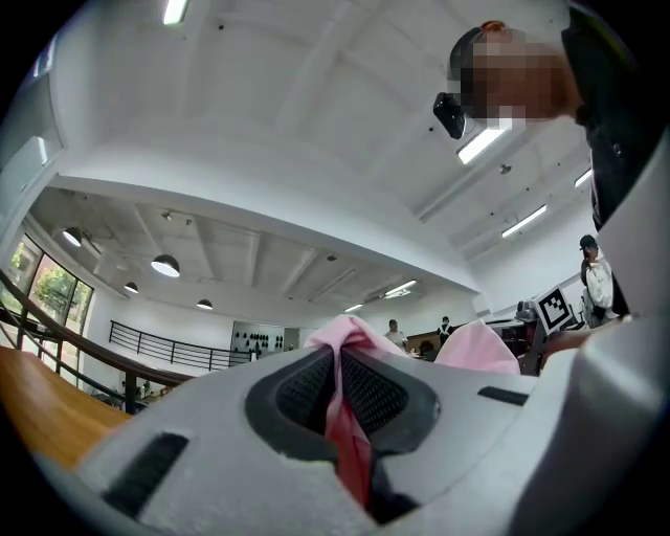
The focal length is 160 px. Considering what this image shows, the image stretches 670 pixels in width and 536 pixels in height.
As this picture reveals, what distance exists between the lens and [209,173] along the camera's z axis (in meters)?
1.099

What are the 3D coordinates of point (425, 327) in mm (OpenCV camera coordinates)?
(3175, 2104, 4894)

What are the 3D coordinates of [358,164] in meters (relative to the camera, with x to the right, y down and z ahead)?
(0.395, -1.705, 2.346)

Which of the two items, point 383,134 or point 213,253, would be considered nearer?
point 383,134

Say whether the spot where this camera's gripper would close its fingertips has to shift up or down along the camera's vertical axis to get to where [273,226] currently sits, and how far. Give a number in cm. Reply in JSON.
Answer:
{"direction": "up", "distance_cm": 41.4}

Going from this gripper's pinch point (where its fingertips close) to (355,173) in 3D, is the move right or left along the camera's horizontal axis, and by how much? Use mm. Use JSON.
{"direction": "right", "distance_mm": 347}

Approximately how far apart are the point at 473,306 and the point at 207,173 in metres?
6.161

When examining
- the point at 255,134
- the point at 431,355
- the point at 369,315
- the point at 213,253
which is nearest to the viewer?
the point at 431,355

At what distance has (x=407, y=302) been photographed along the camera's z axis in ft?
18.618

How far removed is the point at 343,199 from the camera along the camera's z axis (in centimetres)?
193.1

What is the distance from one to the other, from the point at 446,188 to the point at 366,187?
5.633ft

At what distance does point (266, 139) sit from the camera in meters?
1.757

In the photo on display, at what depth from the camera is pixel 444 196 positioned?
2.564 meters

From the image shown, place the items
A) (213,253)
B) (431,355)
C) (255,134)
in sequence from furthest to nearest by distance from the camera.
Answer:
(213,253), (255,134), (431,355)

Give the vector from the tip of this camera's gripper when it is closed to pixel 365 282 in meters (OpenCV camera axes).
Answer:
(1.132, 0.496, 5.593)

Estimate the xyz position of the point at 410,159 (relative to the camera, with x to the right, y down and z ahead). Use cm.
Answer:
(127.0, -179.9, 218.8)

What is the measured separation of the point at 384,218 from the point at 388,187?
90.5 centimetres

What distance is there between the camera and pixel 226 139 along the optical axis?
4.596 ft

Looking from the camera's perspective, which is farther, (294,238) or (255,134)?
(255,134)

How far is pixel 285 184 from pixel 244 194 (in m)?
0.476

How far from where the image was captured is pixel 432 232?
10.492 ft

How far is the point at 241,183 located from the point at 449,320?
605.9 centimetres

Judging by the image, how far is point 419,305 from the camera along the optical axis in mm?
5272

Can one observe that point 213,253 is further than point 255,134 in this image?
Yes

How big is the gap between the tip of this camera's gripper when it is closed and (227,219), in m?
1.503

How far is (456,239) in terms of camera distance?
3668 mm

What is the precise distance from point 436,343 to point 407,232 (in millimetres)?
4415
